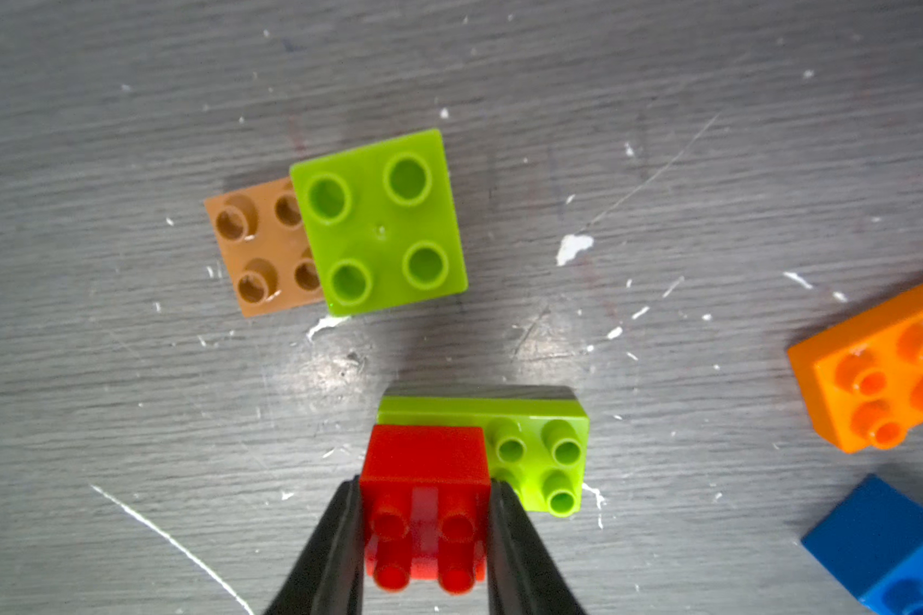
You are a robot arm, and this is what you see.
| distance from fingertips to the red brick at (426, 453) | 1.2 cm. |
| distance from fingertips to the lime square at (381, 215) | 6.9 cm. |
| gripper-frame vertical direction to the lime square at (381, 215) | Up. |
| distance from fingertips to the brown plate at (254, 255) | 7.7 cm. |
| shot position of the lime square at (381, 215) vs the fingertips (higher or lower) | Higher. |
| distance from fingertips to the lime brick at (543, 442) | 3.4 cm. |
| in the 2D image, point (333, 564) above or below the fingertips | Below. |
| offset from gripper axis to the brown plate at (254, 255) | 4.9 cm left, then 5.2 cm up. |
